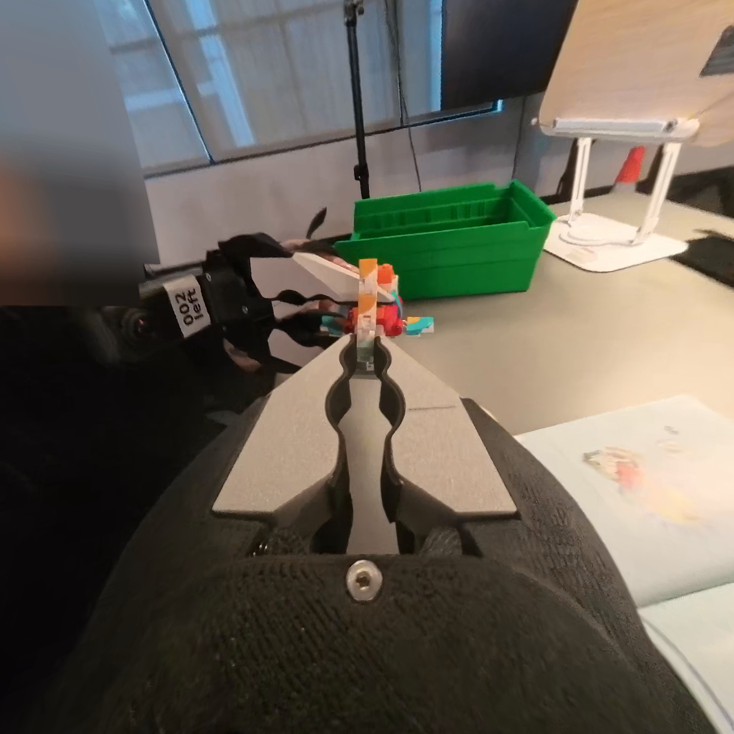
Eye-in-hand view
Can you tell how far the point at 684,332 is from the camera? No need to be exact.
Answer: 34 centimeters.
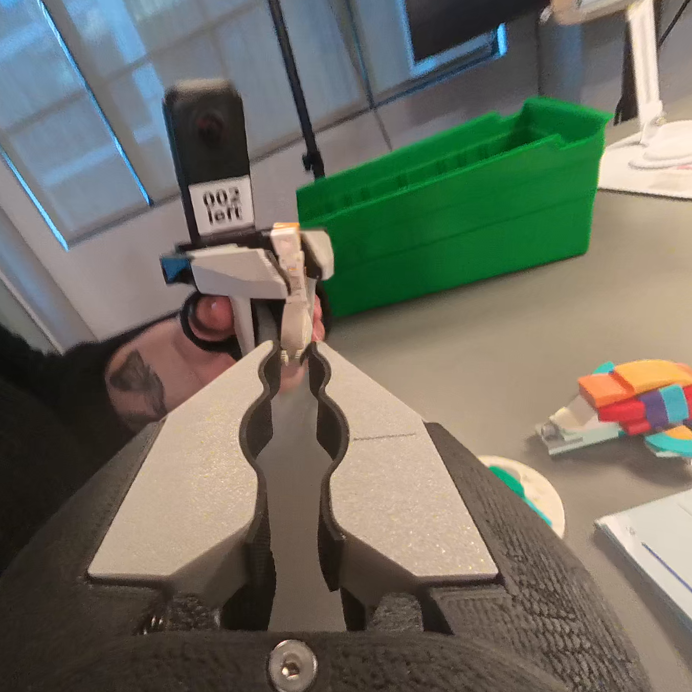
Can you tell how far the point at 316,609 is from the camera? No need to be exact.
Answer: 18 centimeters.
